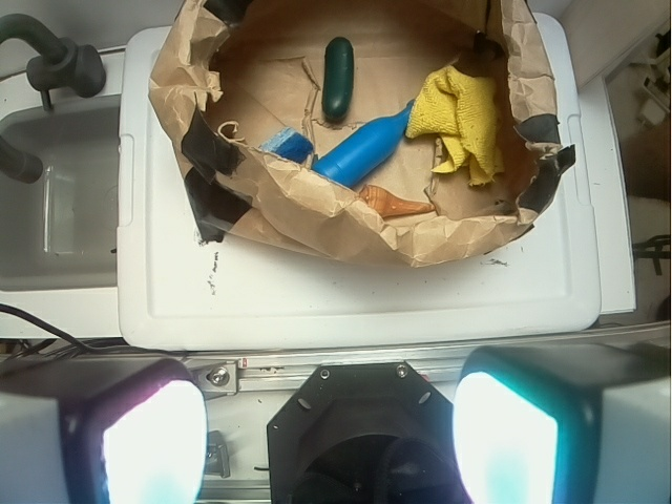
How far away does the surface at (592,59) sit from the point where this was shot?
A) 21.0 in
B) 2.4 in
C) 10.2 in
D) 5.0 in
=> C) 10.2 in
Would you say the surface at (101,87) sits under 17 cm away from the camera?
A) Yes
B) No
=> B) No
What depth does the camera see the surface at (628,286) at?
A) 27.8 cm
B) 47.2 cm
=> A) 27.8 cm
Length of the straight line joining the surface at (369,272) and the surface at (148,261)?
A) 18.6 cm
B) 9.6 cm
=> A) 18.6 cm
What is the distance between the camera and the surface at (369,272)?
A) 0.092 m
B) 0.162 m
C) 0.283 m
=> C) 0.283 m
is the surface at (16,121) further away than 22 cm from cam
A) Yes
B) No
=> A) Yes
